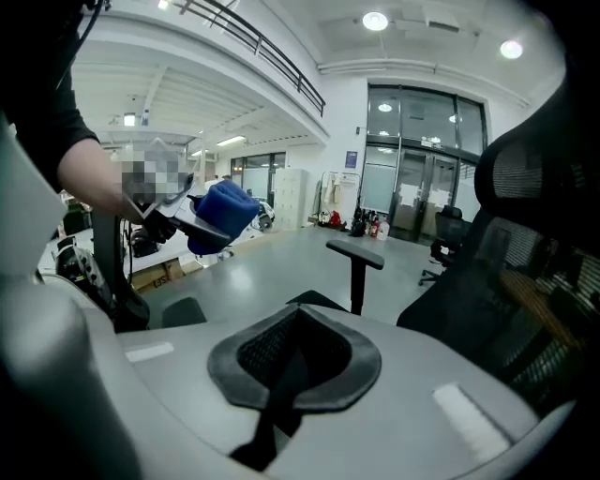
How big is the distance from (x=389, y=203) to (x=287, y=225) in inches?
121.47

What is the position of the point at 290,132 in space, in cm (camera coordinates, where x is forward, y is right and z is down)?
(359.2, -29.5, -296.9)

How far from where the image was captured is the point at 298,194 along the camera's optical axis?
13.109 ft

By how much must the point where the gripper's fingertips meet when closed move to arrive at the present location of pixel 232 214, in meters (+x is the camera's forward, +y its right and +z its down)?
(0.099, -0.097, -0.085)

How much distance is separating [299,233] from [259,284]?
2064 millimetres

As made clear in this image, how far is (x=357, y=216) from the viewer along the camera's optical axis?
3593 millimetres

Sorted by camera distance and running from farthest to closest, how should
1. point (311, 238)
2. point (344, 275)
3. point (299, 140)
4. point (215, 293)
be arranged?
point (299, 140)
point (311, 238)
point (344, 275)
point (215, 293)

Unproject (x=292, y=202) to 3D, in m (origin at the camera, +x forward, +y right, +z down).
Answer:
(4.157, -0.220, -0.948)

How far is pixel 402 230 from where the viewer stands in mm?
3494

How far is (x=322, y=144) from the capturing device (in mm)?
3667

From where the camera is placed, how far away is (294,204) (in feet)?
13.59

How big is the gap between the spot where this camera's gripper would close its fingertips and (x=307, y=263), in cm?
203.7

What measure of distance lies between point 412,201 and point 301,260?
11.250ft

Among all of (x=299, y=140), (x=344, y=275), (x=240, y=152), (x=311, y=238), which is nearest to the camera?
(x=344, y=275)

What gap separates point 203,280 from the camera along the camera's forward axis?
56.81 inches

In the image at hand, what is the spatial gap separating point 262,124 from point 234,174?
3907 mm

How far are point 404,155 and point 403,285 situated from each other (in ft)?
11.18

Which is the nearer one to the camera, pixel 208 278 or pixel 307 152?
pixel 208 278

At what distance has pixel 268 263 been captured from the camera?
202.3 cm

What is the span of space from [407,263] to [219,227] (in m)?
2.96

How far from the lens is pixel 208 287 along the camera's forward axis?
1.36 metres

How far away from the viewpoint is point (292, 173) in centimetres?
394.9

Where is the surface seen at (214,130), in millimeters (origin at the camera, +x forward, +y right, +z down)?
(3084, -2421, -2925)

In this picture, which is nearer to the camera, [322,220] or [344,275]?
[344,275]

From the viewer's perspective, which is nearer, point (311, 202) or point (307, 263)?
point (307, 263)

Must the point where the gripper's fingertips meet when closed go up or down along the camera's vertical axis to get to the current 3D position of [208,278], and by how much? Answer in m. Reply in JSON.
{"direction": "down", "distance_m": 0.481}

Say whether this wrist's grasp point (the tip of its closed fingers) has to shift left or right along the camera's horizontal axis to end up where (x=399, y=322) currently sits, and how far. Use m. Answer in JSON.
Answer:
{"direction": "right", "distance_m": 0.329}
